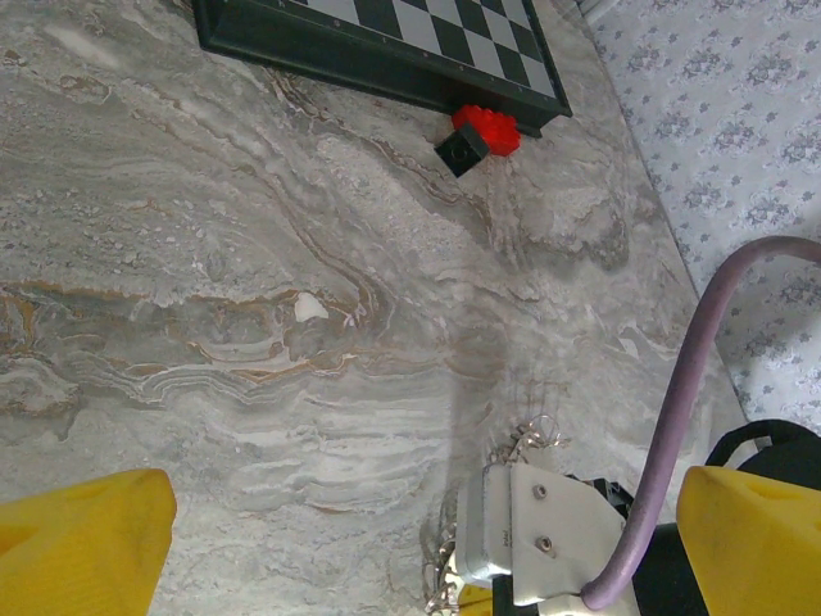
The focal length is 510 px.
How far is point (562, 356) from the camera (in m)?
0.439
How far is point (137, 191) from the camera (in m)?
0.255
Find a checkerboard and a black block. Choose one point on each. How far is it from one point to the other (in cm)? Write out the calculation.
Checkerboard: pixel (485, 35), depth ≈ 45.1 cm
Black block: pixel (463, 148), depth ≈ 40.5 cm
Difference in the image plane ≈ 12.0 cm
Depth difference = 45.1 − 40.5 = 4.6 cm
Straight-line distance = √(difference in the image plane² + depth difference²) = √(12.0² + 4.6²) = 12.9 cm
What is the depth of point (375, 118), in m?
0.384
